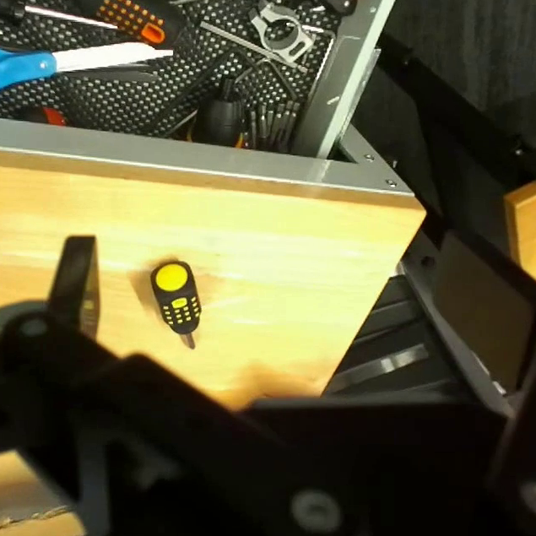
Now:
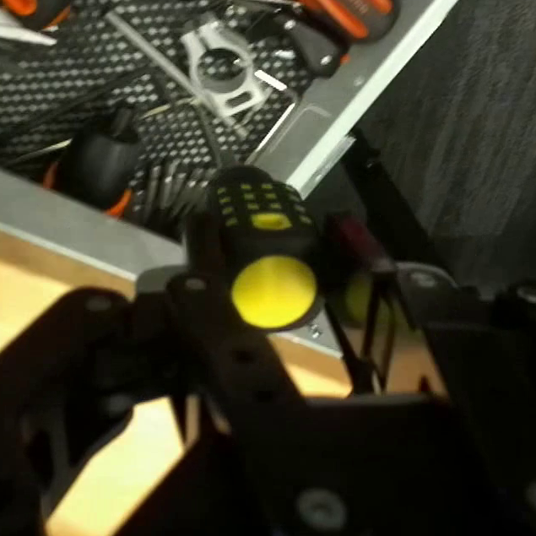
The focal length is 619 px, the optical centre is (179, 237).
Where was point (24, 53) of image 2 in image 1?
[155, 65]
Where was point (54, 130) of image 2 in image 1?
[182, 108]
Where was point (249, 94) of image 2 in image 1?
[302, 42]
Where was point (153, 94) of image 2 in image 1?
[238, 64]
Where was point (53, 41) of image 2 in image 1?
[171, 52]
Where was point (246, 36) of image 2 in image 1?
[290, 6]
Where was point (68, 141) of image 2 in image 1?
[195, 112]
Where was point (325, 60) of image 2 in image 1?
[346, 4]
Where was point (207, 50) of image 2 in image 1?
[268, 24]
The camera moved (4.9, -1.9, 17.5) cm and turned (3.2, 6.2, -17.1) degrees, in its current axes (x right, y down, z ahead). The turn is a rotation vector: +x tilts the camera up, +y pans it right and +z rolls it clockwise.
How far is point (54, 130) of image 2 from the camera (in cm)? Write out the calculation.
Match in image 1: (182, 108)
Lens distortion: small
Without the rotation = (182, 108) rotated by (-3.2, -6.2, 17.1) degrees = (149, 140)
Parallax in x = 149 − 54 = 95 px
Pixels from centre = 149 − 179 = -30 px
Depth = (focal length × move right − pixels from centre × move ahead) / parallax = (619 × 4.9 − (-30) × 17.5) / 95 = (3033.1 − (-525)) / 95 = 3558.1 / 95 = 37.5 cm
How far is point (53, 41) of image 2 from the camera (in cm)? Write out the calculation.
Match in image 1: (171, 52)
Lens distortion: small
Without the rotation = (171, 52) rotated by (-3.2, -6.2, 17.1) degrees = (154, 84)
Parallax in x = 154 − 53 = 101 px
Pixels from centre = 154 − 179 = -25 px
Depth = (focal length × move right − pixels from centre × move ahead) / parallax = (619 × 4.9 − (-25) × 17.5) / 101 = (3033.1 − (-437.5)) / 101 = 3470.6 / 101 = 34.4 cm
